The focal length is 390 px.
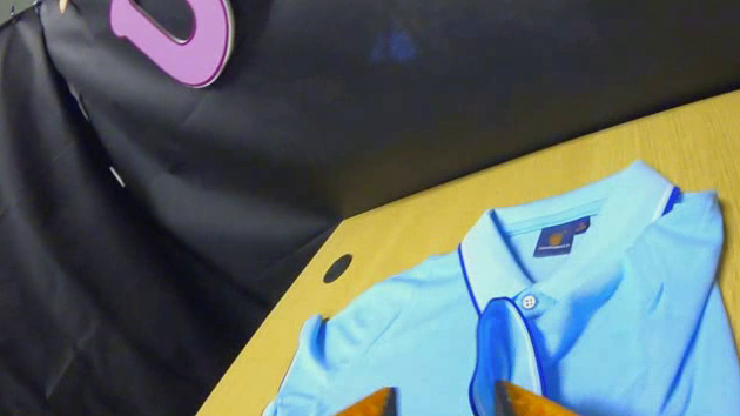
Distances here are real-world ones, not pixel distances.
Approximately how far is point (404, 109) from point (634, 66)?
237mm

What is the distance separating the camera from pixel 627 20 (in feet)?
0.706

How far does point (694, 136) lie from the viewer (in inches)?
8.07

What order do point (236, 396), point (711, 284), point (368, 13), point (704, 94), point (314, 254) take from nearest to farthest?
point (711, 284) < point (704, 94) < point (368, 13) < point (236, 396) < point (314, 254)

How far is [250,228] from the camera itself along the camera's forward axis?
2.208ft

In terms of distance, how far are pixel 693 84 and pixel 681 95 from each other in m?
0.018

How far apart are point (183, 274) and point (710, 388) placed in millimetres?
914

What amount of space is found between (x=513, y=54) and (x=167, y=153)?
0.603 m

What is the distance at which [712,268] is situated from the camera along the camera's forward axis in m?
0.122

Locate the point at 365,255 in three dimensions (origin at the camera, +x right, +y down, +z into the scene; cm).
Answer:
(-0.6, 6.7, 47.2)

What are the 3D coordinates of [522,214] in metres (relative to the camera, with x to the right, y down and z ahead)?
(0.131, 0.006, 0.309)

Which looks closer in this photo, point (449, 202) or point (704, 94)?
point (704, 94)

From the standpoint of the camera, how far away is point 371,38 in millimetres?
342

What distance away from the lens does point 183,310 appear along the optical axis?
752 millimetres

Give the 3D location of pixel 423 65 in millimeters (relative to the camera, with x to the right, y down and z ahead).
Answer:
(47, -159, 343)

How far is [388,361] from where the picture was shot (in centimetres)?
28.0

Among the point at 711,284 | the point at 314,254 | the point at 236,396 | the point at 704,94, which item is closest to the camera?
the point at 711,284

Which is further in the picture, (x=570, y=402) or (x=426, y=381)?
(x=426, y=381)

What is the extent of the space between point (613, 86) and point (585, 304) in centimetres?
23.0

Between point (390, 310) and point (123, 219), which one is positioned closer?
point (390, 310)

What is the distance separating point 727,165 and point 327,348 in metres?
0.393

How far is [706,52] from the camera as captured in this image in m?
0.191

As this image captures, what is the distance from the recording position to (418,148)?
42.5 centimetres
